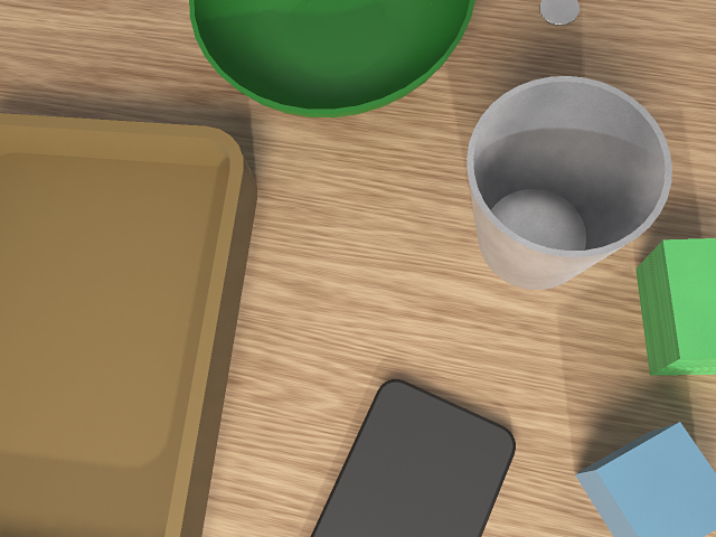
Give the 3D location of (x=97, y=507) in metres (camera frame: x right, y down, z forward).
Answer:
(-0.139, 0.128, 0.392)

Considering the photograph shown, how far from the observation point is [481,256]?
1.392ft

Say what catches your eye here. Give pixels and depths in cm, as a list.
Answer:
- cup [563,178]: 41.4 cm
- cube [659,488]: 33.8 cm
- block [695,308]: 36.1 cm

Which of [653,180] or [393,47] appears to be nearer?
[653,180]

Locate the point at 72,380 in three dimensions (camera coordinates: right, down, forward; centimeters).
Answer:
(-16.2, 6.4, 41.4)

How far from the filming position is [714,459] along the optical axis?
0.38 metres

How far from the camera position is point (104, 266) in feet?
1.43

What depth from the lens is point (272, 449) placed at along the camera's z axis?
39.8 centimetres

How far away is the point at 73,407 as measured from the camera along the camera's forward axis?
40.9 centimetres

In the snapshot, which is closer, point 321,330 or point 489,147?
point 489,147

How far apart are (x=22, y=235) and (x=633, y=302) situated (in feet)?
1.18

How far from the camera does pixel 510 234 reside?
326 mm

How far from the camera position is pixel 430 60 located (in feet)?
1.44

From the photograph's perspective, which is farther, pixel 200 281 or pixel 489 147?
pixel 200 281

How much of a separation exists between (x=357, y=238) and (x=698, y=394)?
0.660 feet

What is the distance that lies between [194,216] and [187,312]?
0.06 meters

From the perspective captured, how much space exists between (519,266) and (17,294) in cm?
29.0

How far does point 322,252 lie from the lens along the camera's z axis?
1.416 ft
